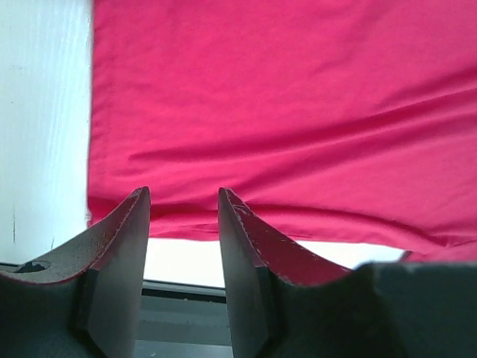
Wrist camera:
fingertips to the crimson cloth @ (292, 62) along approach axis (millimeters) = 147
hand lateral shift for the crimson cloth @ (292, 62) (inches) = 3.2 right
